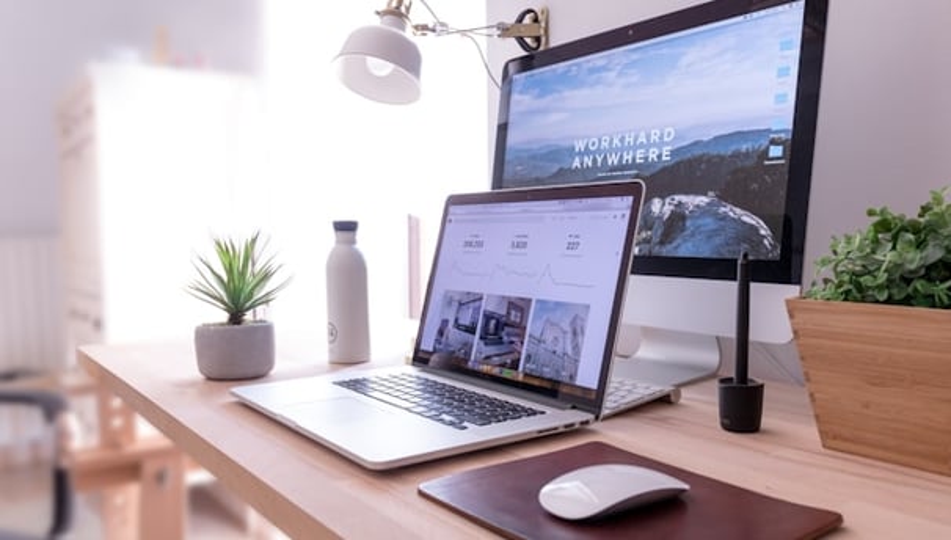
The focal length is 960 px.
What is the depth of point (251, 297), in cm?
124.9
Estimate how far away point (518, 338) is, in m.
1.034
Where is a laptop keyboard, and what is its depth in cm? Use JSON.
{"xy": [438, 399], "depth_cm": 99.0}
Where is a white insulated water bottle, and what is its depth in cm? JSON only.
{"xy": [347, 299], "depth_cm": 126.6}
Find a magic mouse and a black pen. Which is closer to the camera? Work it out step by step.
Magic mouse: pixel (606, 490), depth ≈ 70.0 cm
Black pen: pixel (743, 317), depth ≈ 92.8 cm
Compare the depths: 70.0 < 92.8
Answer: magic mouse
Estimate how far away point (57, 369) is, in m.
1.706
